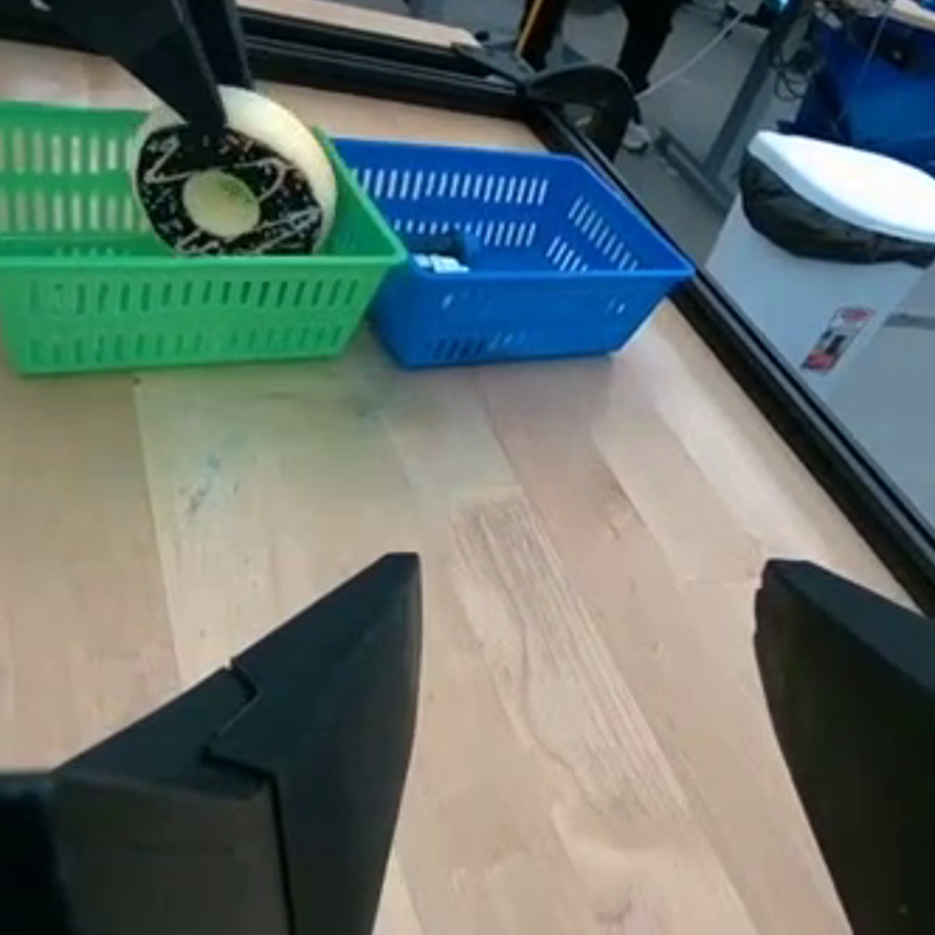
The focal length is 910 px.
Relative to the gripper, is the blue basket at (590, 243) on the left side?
Nope.

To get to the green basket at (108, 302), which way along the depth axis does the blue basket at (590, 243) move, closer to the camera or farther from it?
Closer.

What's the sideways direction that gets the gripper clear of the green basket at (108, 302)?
Right.

